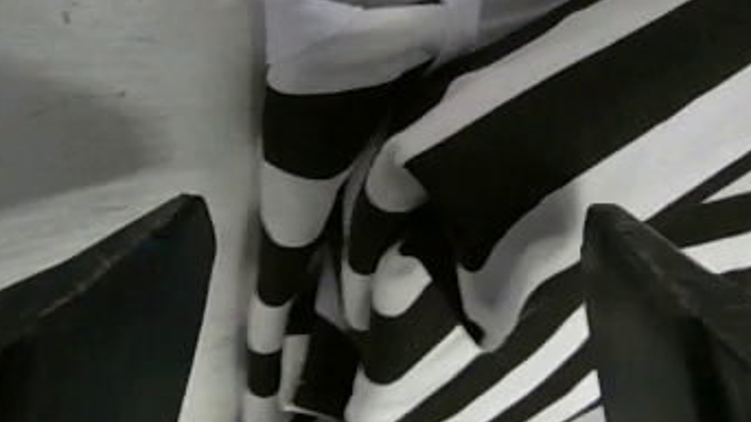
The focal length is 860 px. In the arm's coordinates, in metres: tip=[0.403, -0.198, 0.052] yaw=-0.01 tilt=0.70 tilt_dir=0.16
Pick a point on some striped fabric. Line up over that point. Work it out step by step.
Striped fabric: pixel (432, 171)
Spot straight below the gripper: (310, 138)
Error right in the image ≈ 0.012 m
Error up in the image ≈ 0.001 m
Image right, in the arm's axes = (cos(yaw), sin(yaw)) = (cos(-0.01), sin(-0.01)) = (1.000, -0.010)
Image up, in the arm's axes = (-sin(yaw), cos(yaw)) = (0.010, 1.000)
Move = error right · image right + error up · image up = 0.012 · (1.000, -0.010) + 0.001 · (0.010, 1.000) = (0.012, 0.001) m
New position = tip + move = (0.403, -0.198) + (0.012, 0.001) = (0.415, -0.197) m
Length of the move = √(0.012² + 0.001²) = 0.012 m
Lined up already (within 0.02 m)? 0.012 < 0.02, so yes
